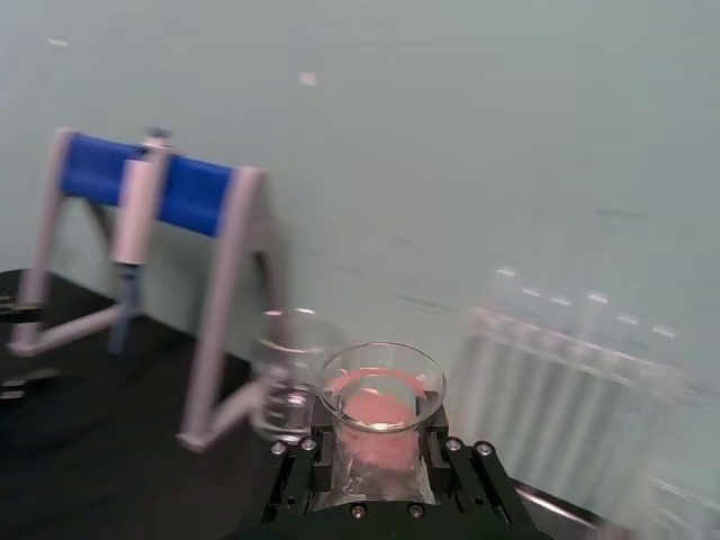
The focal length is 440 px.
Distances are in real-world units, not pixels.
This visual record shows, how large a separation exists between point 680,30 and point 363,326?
37.0cm

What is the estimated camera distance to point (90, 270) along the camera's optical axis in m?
0.721

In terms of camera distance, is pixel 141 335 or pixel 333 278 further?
pixel 141 335

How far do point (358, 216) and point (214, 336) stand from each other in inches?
7.36

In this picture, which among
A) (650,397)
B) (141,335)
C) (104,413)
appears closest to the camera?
(650,397)

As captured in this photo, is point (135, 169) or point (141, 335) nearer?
point (135, 169)

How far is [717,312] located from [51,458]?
57.8 cm

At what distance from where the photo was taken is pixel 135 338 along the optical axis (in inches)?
23.91

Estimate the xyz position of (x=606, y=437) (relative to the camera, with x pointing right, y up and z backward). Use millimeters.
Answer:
(225, -150, -396)

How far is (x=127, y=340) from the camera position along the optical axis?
1.963 feet

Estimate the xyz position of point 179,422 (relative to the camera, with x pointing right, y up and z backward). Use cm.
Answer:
(-18.8, -16.1, -46.7)

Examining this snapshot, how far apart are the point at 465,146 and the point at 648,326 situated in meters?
0.216

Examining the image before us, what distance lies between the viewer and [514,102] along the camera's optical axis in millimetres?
367

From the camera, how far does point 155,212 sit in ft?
1.447

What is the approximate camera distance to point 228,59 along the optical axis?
1.603ft

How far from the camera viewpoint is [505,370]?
425 mm

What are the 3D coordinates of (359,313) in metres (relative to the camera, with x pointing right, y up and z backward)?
(0.003, -0.048, -0.496)

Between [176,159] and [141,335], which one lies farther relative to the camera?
[141,335]

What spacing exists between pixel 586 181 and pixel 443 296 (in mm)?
164

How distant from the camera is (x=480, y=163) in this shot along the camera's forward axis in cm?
39.2

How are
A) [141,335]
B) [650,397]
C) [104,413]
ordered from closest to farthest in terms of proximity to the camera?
[650,397]
[104,413]
[141,335]

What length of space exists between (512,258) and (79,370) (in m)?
0.505

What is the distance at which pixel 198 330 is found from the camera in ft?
2.067
